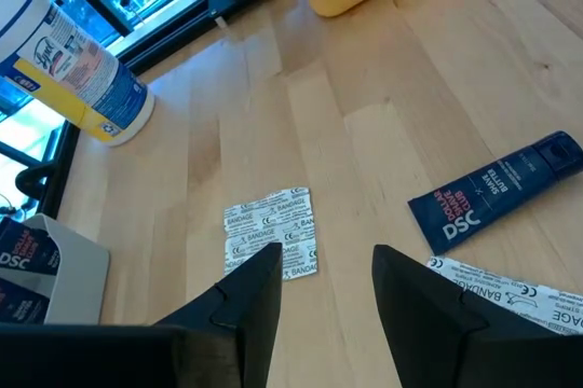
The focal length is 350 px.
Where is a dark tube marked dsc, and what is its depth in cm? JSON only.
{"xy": [497, 194], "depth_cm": 21.9}
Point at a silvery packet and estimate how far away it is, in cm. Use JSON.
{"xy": [271, 229], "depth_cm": 31.2}
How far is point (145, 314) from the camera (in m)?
0.334
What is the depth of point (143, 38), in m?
0.595
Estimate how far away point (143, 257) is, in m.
0.374
